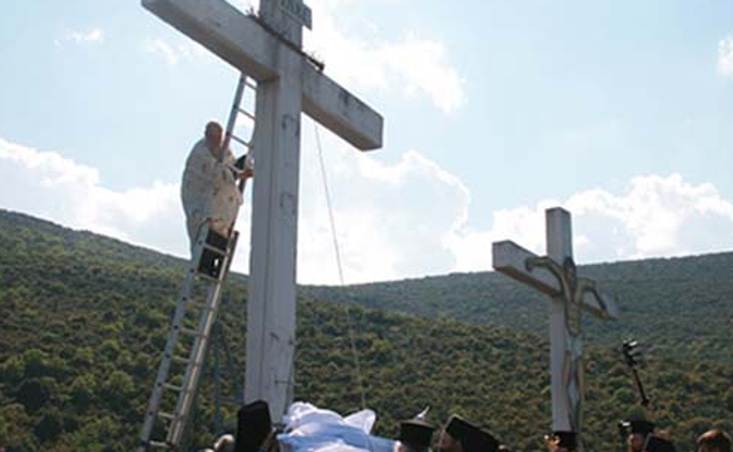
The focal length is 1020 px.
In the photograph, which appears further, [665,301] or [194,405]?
[665,301]

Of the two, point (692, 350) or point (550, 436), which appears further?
point (692, 350)

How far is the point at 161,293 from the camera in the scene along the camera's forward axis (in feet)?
117

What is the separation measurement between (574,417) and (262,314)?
589 centimetres

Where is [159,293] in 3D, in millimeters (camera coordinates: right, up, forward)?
(-7241, -2370, 35543)

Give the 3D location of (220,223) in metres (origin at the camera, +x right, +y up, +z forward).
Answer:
(-1.07, 0.02, 7.50)

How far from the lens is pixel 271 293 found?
697 centimetres

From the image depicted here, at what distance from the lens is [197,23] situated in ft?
22.2

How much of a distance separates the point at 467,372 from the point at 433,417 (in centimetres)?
586

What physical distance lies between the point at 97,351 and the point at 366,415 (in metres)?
24.8

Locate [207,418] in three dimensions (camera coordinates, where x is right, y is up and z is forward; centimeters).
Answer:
(-341, -412, 2169)

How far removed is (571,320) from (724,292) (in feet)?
115

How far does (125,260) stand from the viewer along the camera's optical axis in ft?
151

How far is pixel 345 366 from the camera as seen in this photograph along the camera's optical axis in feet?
85.1

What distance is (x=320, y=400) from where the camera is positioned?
20.8 m

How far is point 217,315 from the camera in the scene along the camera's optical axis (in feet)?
24.9

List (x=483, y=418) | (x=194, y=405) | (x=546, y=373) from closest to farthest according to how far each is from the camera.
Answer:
(x=194, y=405) < (x=483, y=418) < (x=546, y=373)

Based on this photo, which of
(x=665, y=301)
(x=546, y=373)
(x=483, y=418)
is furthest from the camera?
(x=665, y=301)

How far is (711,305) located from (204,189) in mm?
38957

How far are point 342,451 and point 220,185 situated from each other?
9.49 feet

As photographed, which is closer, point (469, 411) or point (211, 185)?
point (211, 185)

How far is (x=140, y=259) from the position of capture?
47.5 metres

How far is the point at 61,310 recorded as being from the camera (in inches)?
1332
